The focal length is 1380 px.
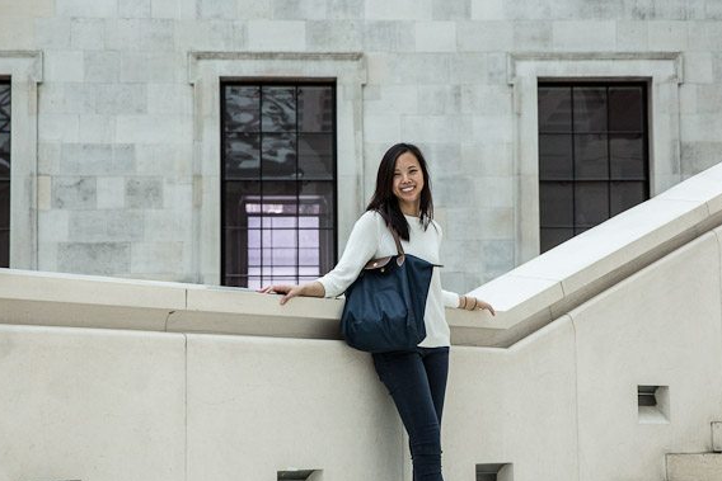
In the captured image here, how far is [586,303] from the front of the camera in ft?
25.6

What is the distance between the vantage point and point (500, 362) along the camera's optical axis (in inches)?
290

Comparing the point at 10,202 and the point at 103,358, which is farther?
the point at 10,202

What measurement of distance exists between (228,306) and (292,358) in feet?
1.65

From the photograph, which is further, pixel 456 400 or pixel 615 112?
pixel 615 112

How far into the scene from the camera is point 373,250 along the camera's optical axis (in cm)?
658

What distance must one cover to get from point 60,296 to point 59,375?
1.05 ft

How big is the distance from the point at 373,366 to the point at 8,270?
2058 mm

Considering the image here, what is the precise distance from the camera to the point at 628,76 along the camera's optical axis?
49.5ft

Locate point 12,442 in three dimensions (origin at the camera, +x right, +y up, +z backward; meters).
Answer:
(-1.36, -0.79, -5.41)

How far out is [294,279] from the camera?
15.3 meters

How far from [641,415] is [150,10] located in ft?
28.1

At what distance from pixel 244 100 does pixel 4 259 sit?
3.12m

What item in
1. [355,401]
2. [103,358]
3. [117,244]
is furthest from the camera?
[117,244]

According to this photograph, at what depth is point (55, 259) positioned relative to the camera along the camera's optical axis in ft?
47.6

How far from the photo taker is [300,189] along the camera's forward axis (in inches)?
600

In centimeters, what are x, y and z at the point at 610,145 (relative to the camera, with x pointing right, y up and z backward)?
(281, 107, -1543)

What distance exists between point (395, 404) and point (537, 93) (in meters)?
8.96

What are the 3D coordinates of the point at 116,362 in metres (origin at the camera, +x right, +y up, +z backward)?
(-1.02, -0.51, -5.79)

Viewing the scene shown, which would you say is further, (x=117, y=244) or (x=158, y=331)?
(x=117, y=244)

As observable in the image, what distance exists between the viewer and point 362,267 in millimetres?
6579

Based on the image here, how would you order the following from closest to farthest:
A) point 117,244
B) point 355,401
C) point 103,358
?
1. point 103,358
2. point 355,401
3. point 117,244

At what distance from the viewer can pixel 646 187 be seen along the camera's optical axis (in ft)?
50.4
